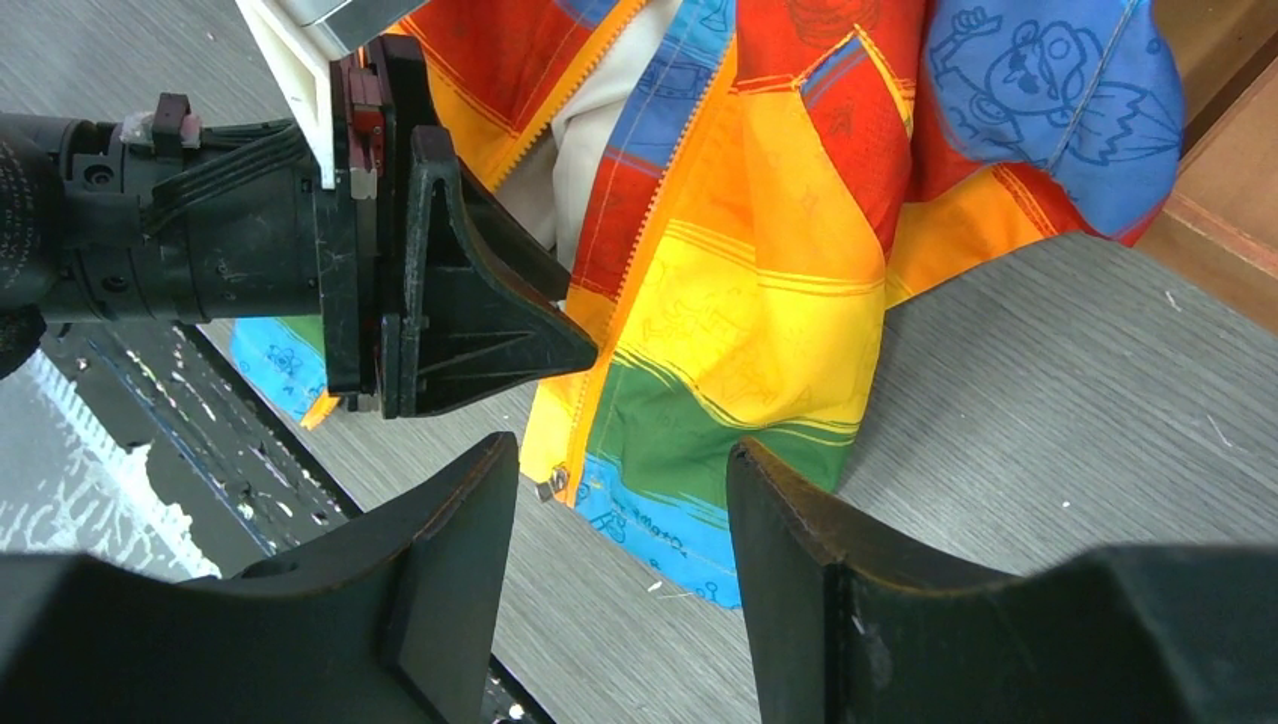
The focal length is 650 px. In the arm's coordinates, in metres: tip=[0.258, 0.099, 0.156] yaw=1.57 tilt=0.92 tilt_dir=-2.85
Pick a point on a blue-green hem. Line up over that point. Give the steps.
Blue-green hem: pixel (709, 454)
Going straight down, the gripper lands at: (713, 417)
Error right in the image: about -0.004 m
Error up in the image: about -0.015 m
Image right, in the arm's axes = (cos(yaw), sin(yaw)) = (cos(1.57), sin(1.57)) = (0.001, 1.000)
Image up, in the arm's axes = (-sin(yaw), cos(yaw)) = (-1.000, 0.001)
Move = error right * image right + error up * image up = -0.004 * (0.001, 1.000) + (-0.015) * (-1.000, 0.001) = (0.015, -0.004) m
New position = tip + move = (0.258, 0.099) + (0.015, -0.004) = (0.273, 0.095) m
Length of the move = sqrt(0.015^2 + (-0.004)^2) = 0.016 m
Lined up to begin with (within 0.02 m)? 0.016 < 0.02, so yes
